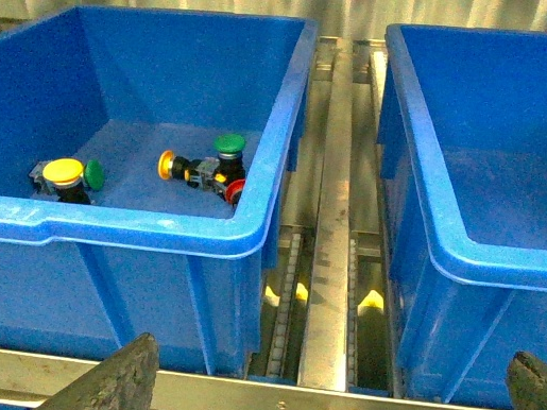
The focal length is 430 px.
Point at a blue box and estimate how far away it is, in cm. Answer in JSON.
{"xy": [272, 171], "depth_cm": 27.4}
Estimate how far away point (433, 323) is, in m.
0.268
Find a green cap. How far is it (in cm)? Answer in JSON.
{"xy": [96, 175], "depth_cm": 52.3}
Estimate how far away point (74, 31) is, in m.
0.588
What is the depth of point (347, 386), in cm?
31.7
